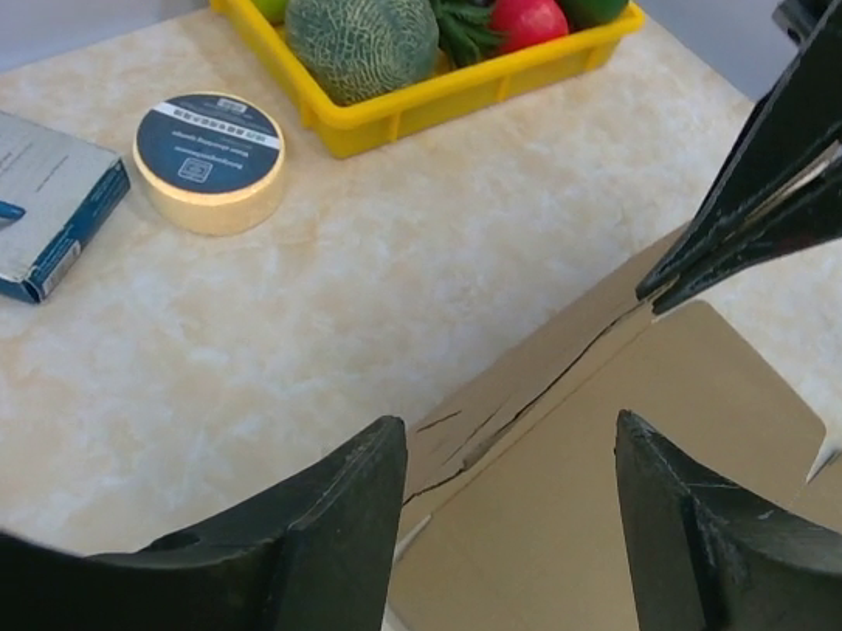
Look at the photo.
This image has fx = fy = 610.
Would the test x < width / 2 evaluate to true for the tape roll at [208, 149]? Yes.
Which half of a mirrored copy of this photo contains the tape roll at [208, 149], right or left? Right.
